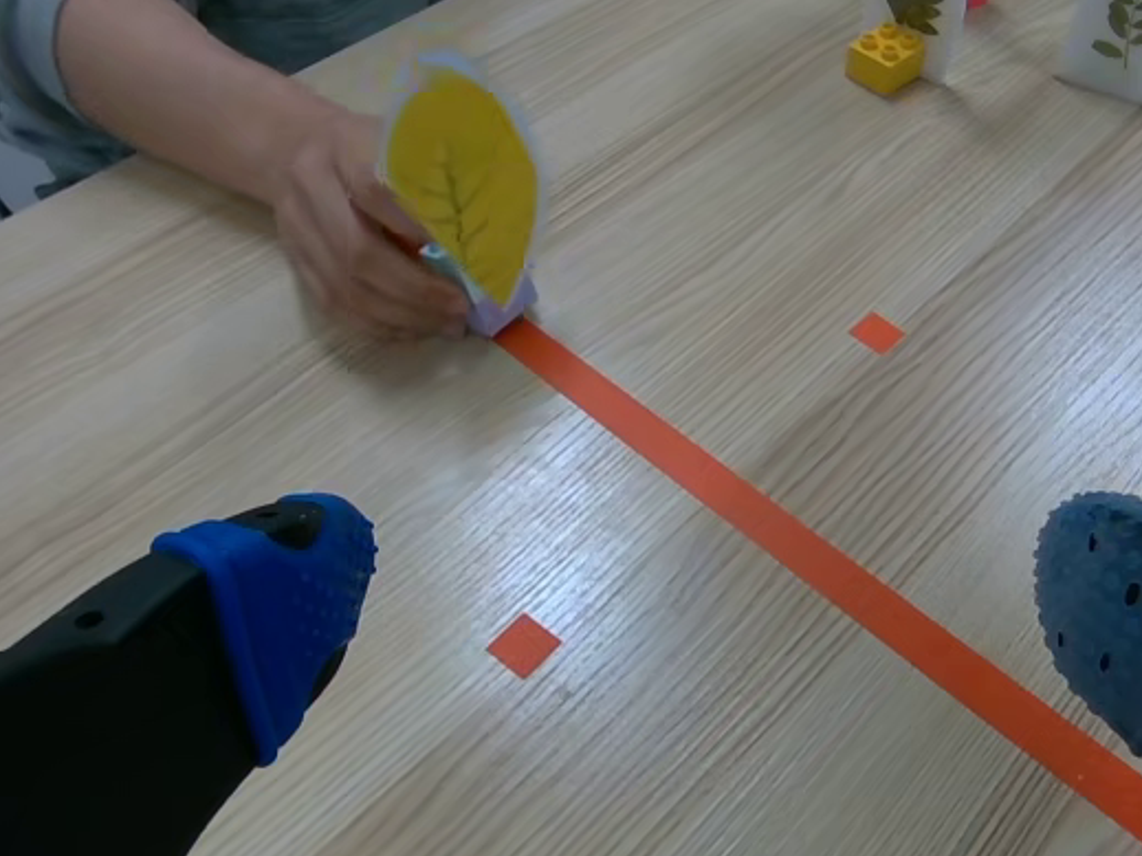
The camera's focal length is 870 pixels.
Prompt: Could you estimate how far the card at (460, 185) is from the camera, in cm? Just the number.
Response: 31.6

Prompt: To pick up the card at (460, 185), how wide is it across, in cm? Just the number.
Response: 6.8

